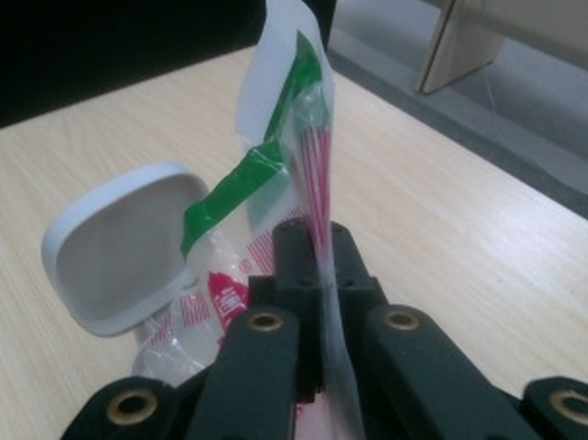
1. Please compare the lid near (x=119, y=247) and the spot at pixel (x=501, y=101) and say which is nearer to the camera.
Pretty sure it's the lid near (x=119, y=247).
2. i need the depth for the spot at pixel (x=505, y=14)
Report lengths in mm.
1500 mm.
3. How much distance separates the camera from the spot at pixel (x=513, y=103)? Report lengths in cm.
I'd estimate 190.7 cm.
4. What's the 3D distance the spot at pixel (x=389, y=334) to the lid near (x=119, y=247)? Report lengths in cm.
Around 12.9 cm.
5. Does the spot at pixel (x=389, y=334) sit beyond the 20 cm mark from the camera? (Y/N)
N
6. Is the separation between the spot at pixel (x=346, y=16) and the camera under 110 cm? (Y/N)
N
